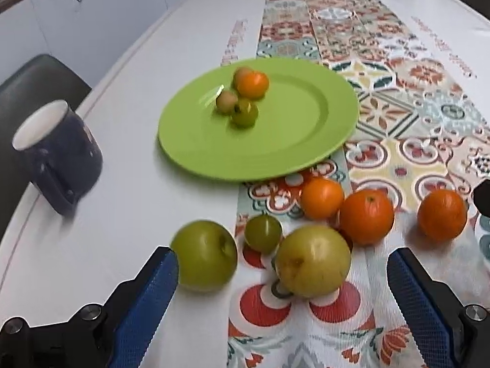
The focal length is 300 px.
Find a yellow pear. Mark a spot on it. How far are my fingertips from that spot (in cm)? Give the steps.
Where the fingertips would meet: at (282, 248), depth ≈ 13.1 cm
Yellow pear: at (314, 261), depth ≈ 16.9 cm
Forward = object depth - fingertip depth = 16.9 - 13.1 = 3.8 cm
Right of the fingertips ≈ 1.8 cm
Down from the fingertips ≈ 1.8 cm
Total distance = √(forward² + right² + down²) = √(3.8² + 1.8² + 1.8²) = 4.6 cm
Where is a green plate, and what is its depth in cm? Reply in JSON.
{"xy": [286, 150], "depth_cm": 28.2}
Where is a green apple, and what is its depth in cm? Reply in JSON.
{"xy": [205, 254], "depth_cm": 18.1}
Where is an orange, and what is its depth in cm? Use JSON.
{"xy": [252, 83], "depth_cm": 33.8}
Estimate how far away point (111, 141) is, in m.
0.340
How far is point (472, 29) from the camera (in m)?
0.530
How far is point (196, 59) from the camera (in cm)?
47.3
